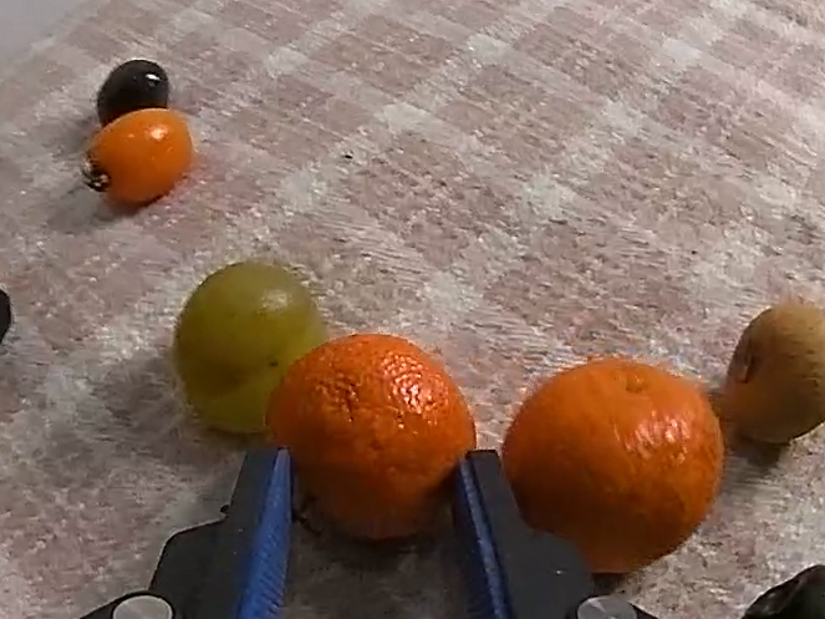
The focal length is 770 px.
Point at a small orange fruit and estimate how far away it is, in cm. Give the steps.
Position in the image: (375, 425)
Edges: (316, 347), (435, 514)
Size in the image = √((435 - 316)² + (514 - 347)²) = 205 px
Physical size ≈ 3.5 cm
Distance from the camera = focal length · physical size / size in the image = 770 · 3.5 / 205 = 13.1 cm
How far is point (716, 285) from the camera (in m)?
0.166
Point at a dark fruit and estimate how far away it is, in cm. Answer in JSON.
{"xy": [804, 617], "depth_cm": 10.2}
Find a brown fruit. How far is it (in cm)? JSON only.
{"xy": [790, 363], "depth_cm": 13.0}
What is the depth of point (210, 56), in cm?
24.3
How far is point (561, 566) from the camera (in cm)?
9.0
